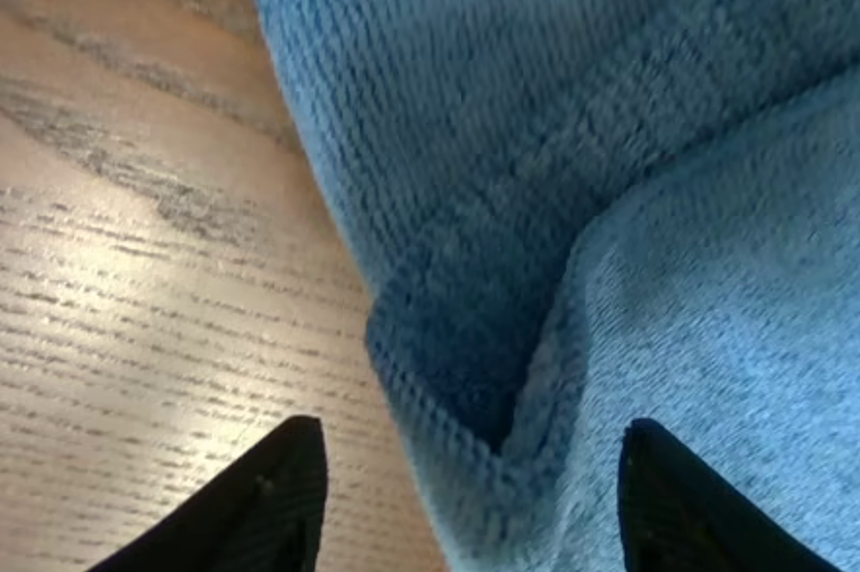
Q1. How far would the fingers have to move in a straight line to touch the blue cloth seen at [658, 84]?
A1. Roughly 6.8 cm.

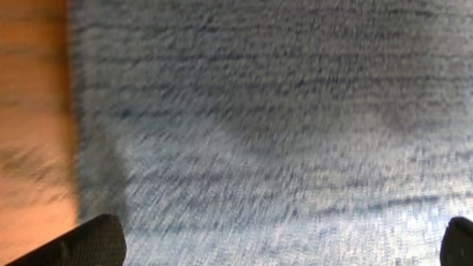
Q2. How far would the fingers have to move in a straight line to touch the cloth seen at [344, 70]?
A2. Roughly 5.6 cm.

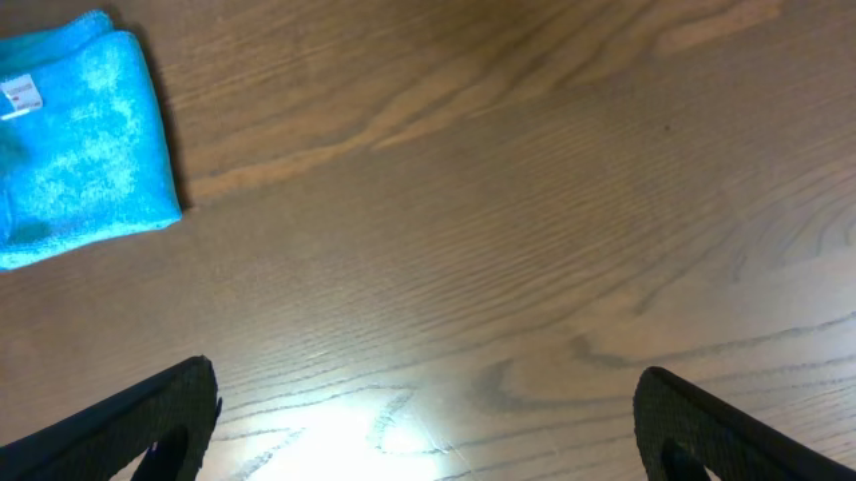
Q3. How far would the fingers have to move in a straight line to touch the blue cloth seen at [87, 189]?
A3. Roughly 33.2 cm.

